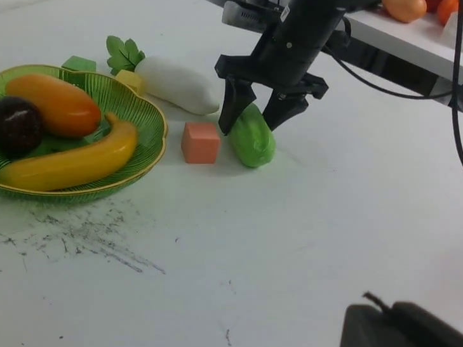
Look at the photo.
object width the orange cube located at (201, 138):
42 mm
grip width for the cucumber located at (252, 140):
45 mm
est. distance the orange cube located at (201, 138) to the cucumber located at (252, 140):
57 mm
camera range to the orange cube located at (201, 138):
616 mm
